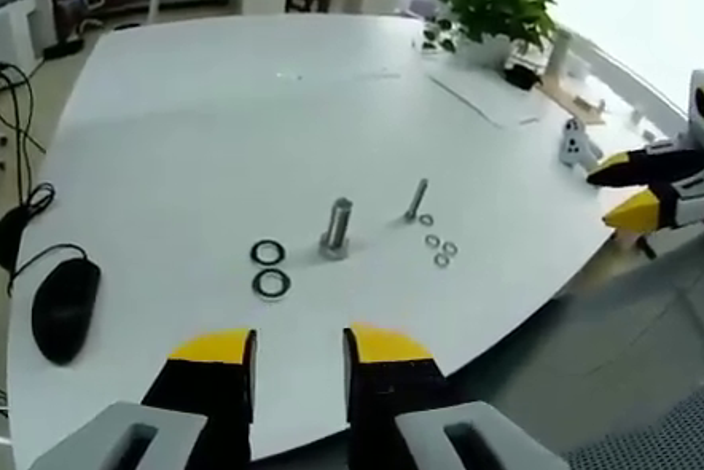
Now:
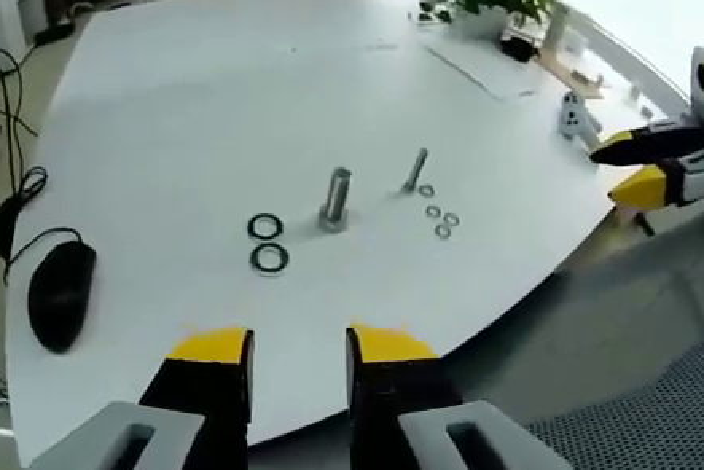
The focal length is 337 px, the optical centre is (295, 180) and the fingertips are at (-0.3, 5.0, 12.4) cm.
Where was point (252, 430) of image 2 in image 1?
[253, 435]
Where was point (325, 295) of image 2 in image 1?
[326, 320]
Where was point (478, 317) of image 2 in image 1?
[480, 343]
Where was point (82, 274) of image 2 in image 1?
[86, 291]
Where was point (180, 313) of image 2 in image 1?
[182, 330]
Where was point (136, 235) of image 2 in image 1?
[140, 255]
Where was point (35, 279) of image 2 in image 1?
[40, 293]
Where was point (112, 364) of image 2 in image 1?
[114, 378]
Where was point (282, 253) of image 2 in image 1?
[284, 278]
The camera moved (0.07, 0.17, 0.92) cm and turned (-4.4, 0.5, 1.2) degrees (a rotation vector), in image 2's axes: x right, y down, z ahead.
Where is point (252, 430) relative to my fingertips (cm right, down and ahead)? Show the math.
Same point in image 1: (253, 435)
Lens distortion: too large to triangulate
Depth by eye ≈ 19.7 cm
Right of the camera ≈ -3.2 cm
Down from the camera ≈ 18.5 cm
Offset = (right, down, depth) − fingertips = (-3.2, 18.5, 19.7) − (-0.3, 5.0, 12.4) = (-2.9, 13.5, 7.3) cm
Is that point where the fingertips would close? no
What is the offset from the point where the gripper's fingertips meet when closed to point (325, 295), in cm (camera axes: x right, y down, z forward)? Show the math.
Same point in image 1: (326, 320)
Lens distortion: small
With the camera's turn undone = (326, 320) rotated by (4.4, -0.5, -1.2) degrees = (325, 290)
Shift in y = 290 − 295 = -5 px, too small to triangulate
Depth by eye ≈ 28.5 cm
Right of the camera ≈ 2.7 cm
Down from the camera ≈ 10.2 cm
Offset = (right, down, depth) − fingertips = (2.7, 10.2, 28.5) − (-0.3, 5.0, 12.4) = (3.0, 5.2, 16.1) cm
Is that point where the fingertips would close? no
